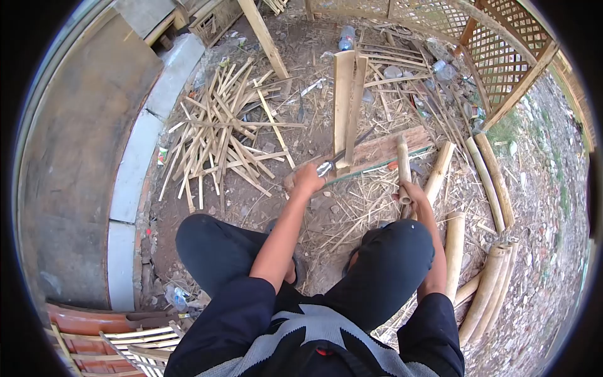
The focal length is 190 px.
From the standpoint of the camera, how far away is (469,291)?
21.97 inches

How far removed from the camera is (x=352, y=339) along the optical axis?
24.1cm

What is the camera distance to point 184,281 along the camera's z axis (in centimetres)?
77.2

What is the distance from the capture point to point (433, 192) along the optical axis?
0.687 metres

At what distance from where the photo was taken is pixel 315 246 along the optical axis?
0.764 metres

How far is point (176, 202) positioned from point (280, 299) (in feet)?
2.331

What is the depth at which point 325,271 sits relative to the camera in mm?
732

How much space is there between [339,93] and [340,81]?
0.120ft

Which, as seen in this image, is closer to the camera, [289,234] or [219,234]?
[219,234]

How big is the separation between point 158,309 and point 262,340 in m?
1.111

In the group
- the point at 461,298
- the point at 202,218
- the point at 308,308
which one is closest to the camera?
the point at 202,218

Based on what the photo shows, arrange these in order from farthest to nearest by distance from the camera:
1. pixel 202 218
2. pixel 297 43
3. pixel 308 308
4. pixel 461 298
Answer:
pixel 297 43 → pixel 461 298 → pixel 308 308 → pixel 202 218

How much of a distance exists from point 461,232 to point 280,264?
75.6cm

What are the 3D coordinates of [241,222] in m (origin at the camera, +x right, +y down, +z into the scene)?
(-0.286, 0.120, 0.803)

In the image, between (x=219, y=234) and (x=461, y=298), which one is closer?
(x=219, y=234)

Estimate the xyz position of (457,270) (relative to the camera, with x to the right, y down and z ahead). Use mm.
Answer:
(634, 317, 581)

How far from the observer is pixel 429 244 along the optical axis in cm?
25.9

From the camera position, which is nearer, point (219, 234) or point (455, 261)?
point (219, 234)

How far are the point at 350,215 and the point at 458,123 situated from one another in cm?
84.6

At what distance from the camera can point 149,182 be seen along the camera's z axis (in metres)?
0.850

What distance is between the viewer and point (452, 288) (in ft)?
1.833

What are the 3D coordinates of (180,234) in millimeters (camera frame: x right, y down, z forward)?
(-257, 82, 327)

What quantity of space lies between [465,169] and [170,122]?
65.21 inches
